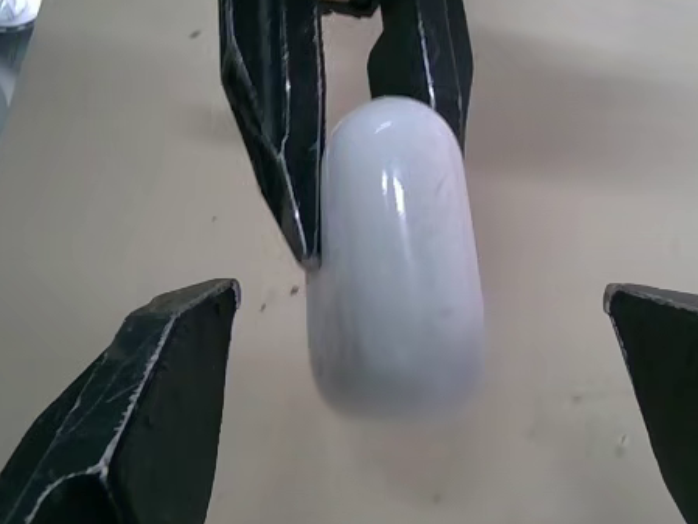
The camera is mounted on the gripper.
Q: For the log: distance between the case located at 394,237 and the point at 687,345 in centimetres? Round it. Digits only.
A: 4
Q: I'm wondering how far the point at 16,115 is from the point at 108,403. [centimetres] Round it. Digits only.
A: 15
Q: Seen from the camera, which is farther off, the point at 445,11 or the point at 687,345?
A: point at 445,11
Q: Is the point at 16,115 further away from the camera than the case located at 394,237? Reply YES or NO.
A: YES
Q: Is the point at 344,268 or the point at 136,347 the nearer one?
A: point at 136,347
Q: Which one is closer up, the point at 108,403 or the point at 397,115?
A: point at 108,403
